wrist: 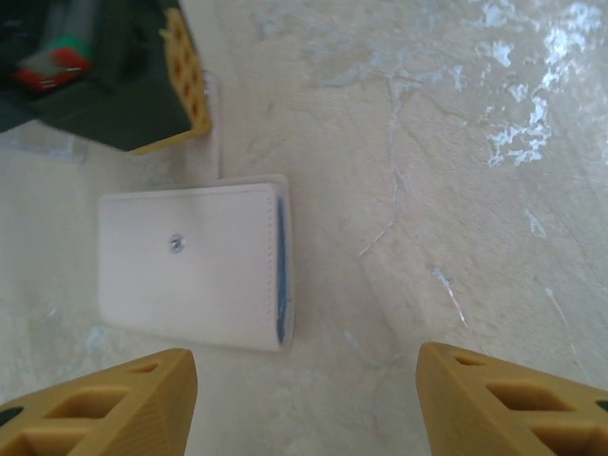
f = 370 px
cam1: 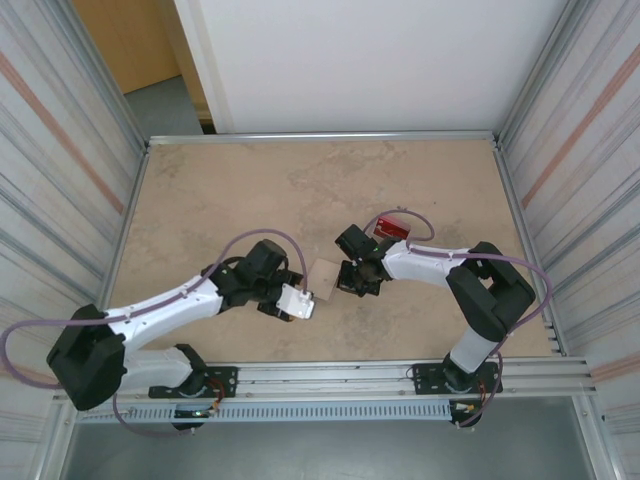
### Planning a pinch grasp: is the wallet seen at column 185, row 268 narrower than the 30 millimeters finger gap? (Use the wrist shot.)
no

